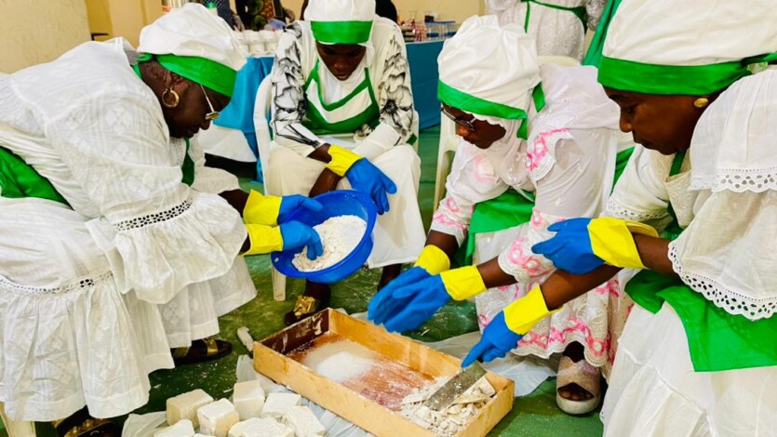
1. I'm wondering how far the blue rubber glove @ (594, 244) is from the blue plastic bowl @ (329, 211). Give it in metres.
The distance of the blue plastic bowl @ (329, 211) from the blue rubber glove @ (594, 244) is about 0.94 m.
2. width of the blue rubber glove @ (594, 244) in metres?
The blue rubber glove @ (594, 244) has a width of 0.10 m.
3. Depth to the blue rubber glove @ (594, 244), please. Give it in metres.
The blue rubber glove @ (594, 244) lies at roughly 1.80 m from the camera.
4. I'd like to know the width of the blue plastic bowl. Give it in metres.
Edge to edge, the blue plastic bowl spans 0.30 m.
